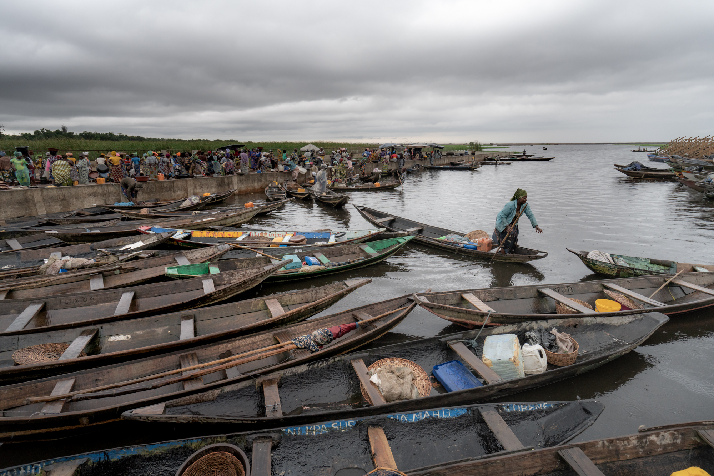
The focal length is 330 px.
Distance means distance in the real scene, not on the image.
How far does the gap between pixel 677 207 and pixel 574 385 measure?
20.2 m

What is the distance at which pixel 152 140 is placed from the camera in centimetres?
4053

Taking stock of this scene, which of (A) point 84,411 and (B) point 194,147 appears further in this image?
(B) point 194,147

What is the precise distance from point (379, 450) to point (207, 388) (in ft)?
7.05

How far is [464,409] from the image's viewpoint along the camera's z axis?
3.87 metres

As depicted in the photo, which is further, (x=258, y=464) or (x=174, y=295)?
(x=174, y=295)

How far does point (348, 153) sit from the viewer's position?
41.1 m

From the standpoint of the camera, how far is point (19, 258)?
8.74 meters

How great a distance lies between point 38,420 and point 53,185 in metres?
15.3

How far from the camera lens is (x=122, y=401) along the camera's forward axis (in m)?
4.00

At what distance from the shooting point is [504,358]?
4766mm

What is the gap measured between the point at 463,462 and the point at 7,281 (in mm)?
9228

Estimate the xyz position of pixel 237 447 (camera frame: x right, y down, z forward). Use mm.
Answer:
(-1120, 1967, 3117)

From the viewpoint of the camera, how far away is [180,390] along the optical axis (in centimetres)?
422

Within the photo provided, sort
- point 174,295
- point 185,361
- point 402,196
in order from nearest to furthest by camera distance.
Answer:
point 185,361, point 174,295, point 402,196

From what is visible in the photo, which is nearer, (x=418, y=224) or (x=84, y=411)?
(x=84, y=411)

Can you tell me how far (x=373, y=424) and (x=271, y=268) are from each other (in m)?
4.22

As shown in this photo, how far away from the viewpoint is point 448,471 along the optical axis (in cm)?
281

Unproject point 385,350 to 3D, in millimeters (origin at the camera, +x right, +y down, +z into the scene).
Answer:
(430, 1678, 4969)

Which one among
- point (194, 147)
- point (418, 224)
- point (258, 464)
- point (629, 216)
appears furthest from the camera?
point (194, 147)

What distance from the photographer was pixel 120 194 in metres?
15.7

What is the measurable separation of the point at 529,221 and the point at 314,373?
50.7 feet

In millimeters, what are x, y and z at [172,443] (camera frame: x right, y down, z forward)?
(-1797, 2002, 3238)
